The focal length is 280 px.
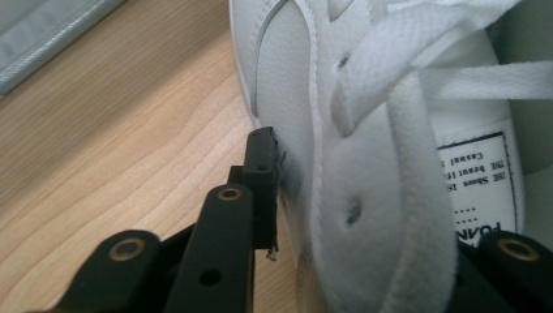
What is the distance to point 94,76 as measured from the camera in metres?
0.154

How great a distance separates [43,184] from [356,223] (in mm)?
165

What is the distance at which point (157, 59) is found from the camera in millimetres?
154

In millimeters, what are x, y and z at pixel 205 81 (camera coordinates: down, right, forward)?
(-40, -37, 151)

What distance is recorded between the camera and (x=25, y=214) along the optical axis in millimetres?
147

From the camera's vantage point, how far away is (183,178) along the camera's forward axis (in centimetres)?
14.5

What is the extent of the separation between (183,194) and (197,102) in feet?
0.161

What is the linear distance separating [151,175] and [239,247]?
4.07 inches

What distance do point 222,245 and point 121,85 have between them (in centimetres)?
13.1

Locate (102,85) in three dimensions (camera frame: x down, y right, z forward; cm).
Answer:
(-3.9, -9.4, 15.3)

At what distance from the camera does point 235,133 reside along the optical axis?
0.147m

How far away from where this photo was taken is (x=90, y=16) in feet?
0.508

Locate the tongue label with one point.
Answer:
(487, 176)

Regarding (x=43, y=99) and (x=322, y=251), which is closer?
(x=322, y=251)

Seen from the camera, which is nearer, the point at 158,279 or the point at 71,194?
the point at 158,279

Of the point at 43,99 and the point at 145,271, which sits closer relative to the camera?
the point at 145,271

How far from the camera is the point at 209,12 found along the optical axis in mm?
155

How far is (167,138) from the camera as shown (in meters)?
0.148
